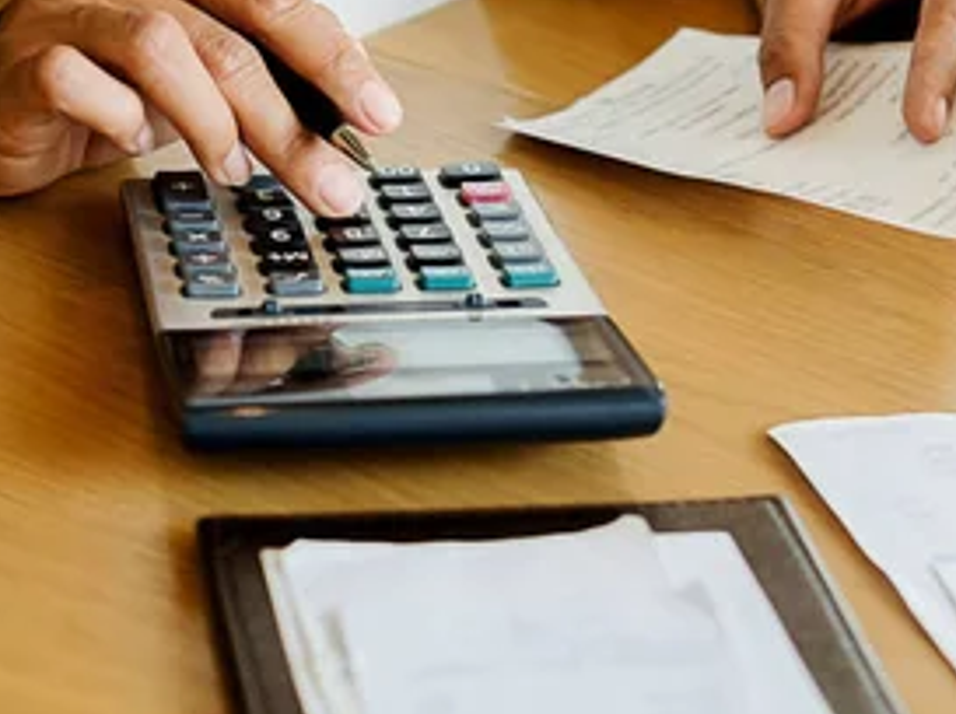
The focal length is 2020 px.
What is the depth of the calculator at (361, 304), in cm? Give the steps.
Endpoints: (152, 345), (620, 327)
Actual size ≈ 14.1 cm
Size in the image = √((620 − 152)² + (345 − 327)²) = 468 px
Distance from the camera = focal length × actual size / size in the image = 2020 × 14.1 / 468 = 60.9 cm
